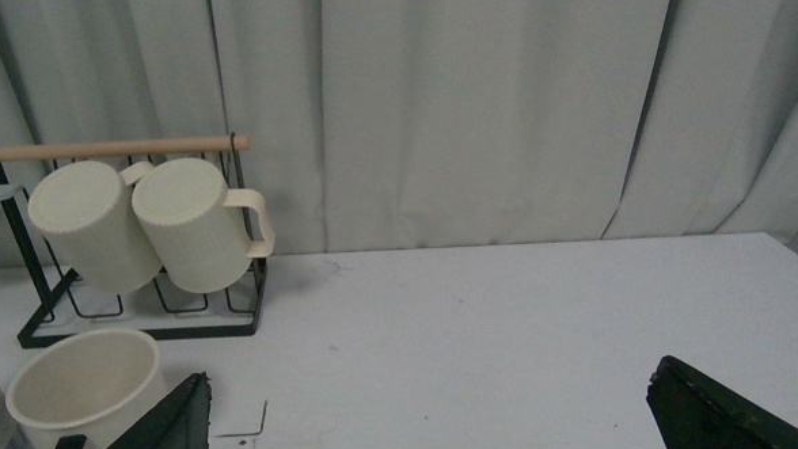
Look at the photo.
The horizontal and vertical correction to target the cup @ [94, 383] is 0.212m left and 0.216m down.
